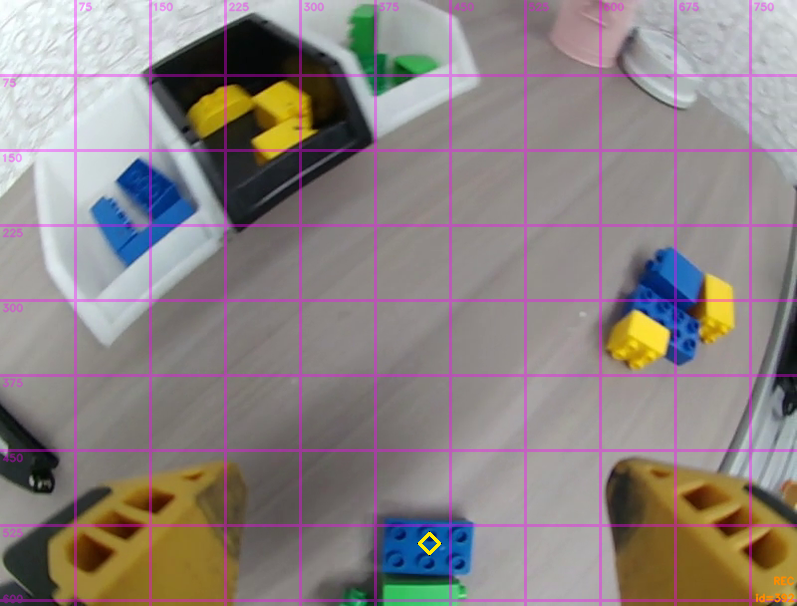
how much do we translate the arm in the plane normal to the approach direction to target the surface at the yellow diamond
Right 0.4 centimeters, then down 12.0 centimeters
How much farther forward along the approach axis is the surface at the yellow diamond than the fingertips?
About 4.8 centimeters
